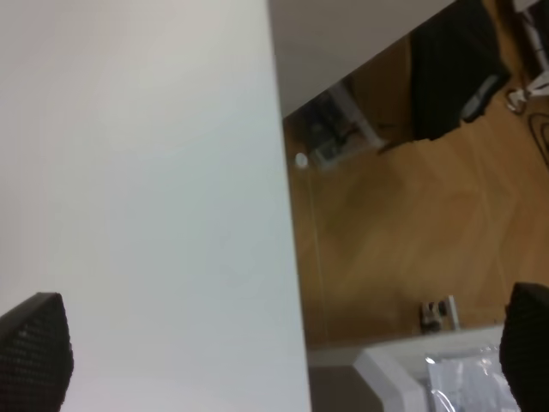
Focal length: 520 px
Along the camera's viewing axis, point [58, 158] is 28.9 cm out.
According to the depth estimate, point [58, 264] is 27.0 cm from the camera.
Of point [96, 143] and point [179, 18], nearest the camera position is point [96, 143].
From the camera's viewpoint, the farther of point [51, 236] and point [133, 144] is point [133, 144].
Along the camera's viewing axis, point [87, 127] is 30.6 cm out.
